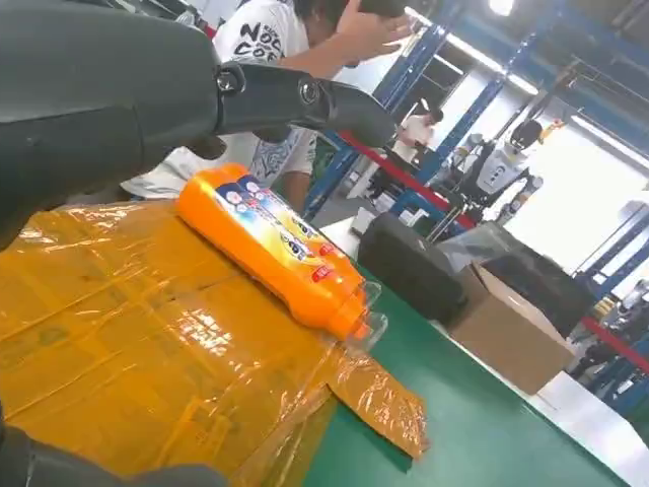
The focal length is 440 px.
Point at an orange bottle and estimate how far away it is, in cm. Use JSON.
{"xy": [325, 296], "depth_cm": 49.0}
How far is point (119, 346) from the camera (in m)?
0.325
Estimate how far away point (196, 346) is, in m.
0.379
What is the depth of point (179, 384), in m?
0.331
